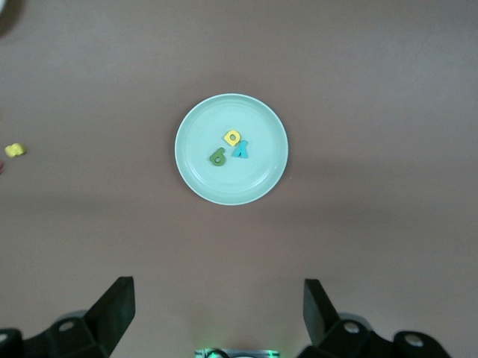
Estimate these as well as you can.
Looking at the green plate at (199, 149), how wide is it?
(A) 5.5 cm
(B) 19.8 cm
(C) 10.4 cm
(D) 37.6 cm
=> B
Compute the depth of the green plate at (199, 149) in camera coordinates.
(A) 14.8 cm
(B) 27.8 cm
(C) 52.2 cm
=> C
